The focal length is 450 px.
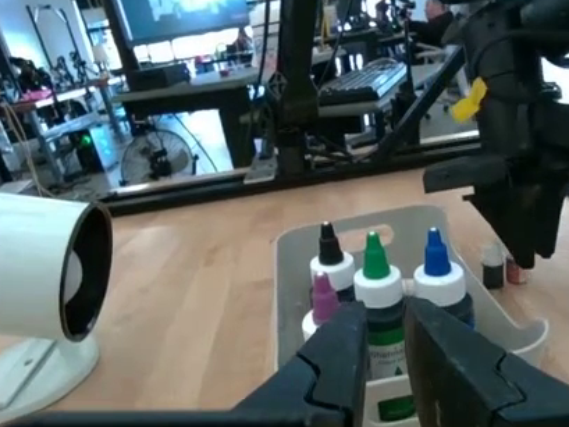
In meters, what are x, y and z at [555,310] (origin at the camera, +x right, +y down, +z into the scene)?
(0.215, 0.077, 0.331)

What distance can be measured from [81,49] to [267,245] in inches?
176.81

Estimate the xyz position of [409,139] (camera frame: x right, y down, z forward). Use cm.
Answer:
(22.0, -12.9, 77.8)

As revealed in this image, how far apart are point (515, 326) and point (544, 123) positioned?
165 mm

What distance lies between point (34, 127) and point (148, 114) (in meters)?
3.097

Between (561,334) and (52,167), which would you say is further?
(52,167)

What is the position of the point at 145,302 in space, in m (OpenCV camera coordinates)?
(-0.143, 0.093, 0.486)

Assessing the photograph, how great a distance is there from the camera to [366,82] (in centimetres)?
102.4

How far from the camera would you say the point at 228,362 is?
365 millimetres

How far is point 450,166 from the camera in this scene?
311 mm

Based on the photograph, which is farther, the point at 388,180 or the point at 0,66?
the point at 0,66

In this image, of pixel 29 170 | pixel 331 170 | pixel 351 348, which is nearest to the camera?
pixel 351 348

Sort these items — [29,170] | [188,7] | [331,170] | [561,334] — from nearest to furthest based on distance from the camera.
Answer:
[561,334]
[331,170]
[188,7]
[29,170]

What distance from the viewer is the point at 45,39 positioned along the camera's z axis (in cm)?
420.8

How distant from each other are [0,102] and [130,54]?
10.587ft

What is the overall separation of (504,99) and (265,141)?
0.533 meters

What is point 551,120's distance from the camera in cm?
31.3

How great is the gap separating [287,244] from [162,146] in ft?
11.004

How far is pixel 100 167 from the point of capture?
13.334 ft

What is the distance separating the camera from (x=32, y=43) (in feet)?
13.621

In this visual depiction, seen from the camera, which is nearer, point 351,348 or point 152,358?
point 351,348

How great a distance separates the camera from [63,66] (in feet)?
14.097

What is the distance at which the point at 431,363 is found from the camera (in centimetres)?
8.0
